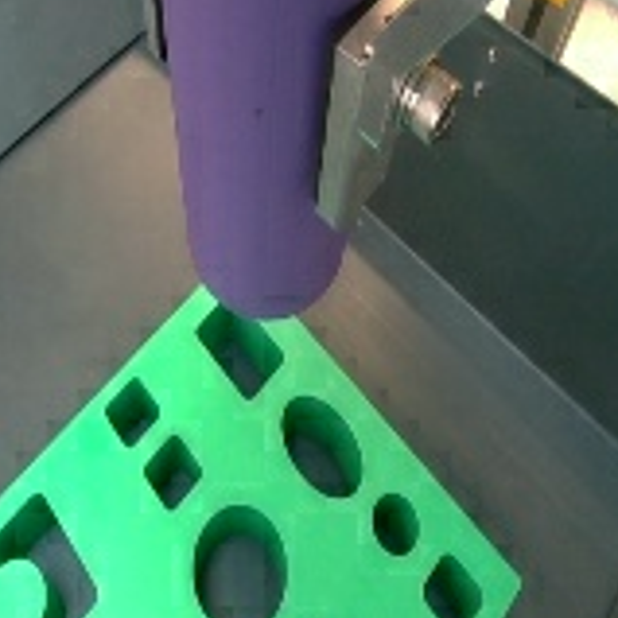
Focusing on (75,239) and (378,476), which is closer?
(378,476)

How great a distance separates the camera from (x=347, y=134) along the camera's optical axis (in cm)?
12.2

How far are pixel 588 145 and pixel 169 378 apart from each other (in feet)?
0.89

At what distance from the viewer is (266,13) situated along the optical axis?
10.6 cm

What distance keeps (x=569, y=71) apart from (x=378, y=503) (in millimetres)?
217

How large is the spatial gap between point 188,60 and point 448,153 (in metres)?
0.34

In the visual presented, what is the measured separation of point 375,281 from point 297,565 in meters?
0.19

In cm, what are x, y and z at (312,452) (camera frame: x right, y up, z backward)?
(0.1, -7.3, -42.8)

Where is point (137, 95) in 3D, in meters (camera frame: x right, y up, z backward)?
(-0.160, 0.150, -0.544)

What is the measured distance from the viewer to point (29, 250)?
1.539ft

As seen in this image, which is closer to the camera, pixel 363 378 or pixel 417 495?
pixel 417 495

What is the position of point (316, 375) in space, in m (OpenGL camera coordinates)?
(0.004, -0.031, -0.400)

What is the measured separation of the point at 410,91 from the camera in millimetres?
114

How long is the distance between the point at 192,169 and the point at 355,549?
0.846ft

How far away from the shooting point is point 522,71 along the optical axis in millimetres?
371

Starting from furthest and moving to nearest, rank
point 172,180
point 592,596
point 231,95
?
point 172,180
point 592,596
point 231,95

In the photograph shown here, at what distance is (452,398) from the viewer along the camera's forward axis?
460 mm

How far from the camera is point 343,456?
1.360 ft

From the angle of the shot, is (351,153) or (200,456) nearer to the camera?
(351,153)

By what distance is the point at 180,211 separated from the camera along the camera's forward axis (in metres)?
0.50

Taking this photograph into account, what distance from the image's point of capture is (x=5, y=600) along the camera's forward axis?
32.7cm

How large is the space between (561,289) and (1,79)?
0.46 metres

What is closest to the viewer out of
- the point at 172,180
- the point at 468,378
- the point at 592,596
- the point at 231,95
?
the point at 231,95
